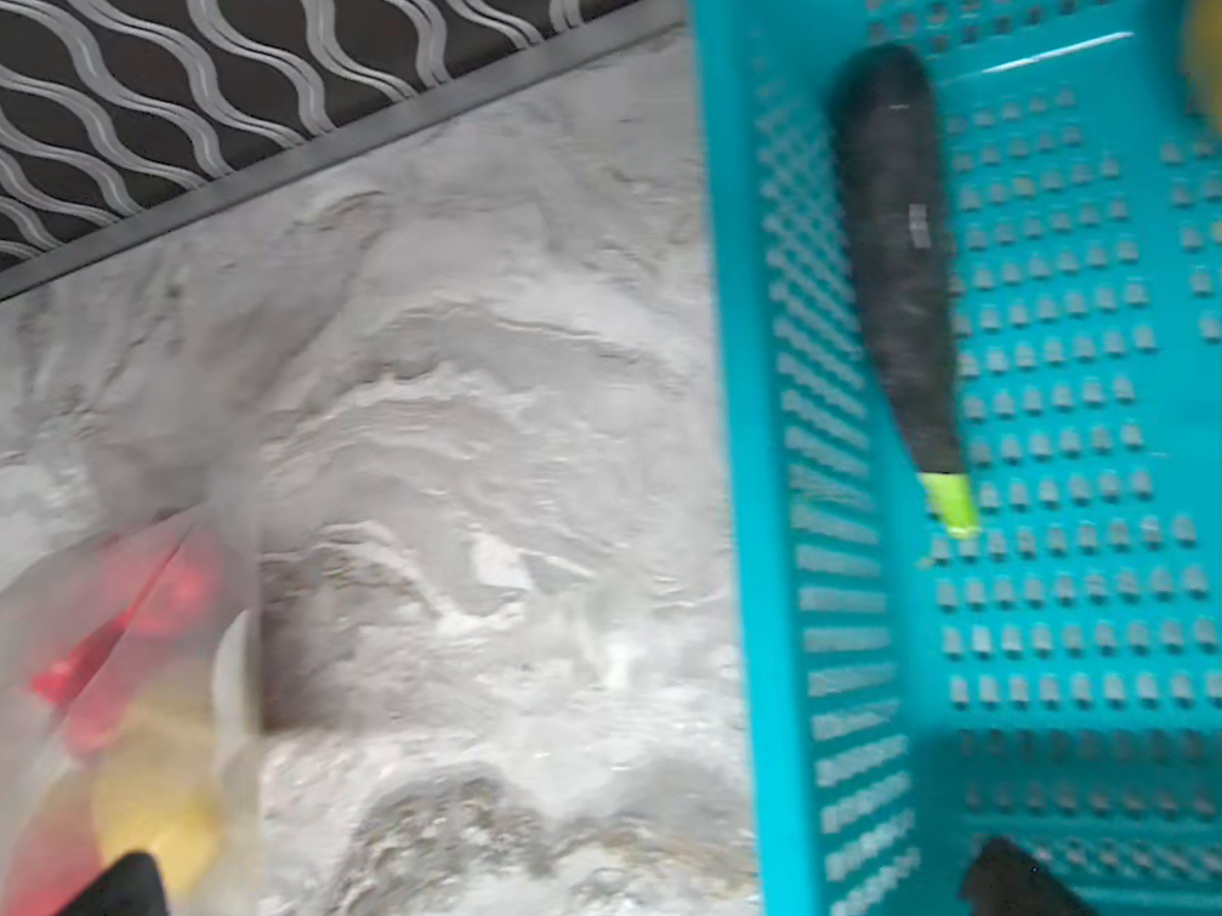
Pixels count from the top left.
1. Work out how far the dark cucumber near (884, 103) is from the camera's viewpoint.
0.288 m.
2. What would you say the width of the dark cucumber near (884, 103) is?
0.031 m.
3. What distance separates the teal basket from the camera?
0.257 m.
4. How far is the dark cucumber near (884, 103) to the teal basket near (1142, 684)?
0.200 m.
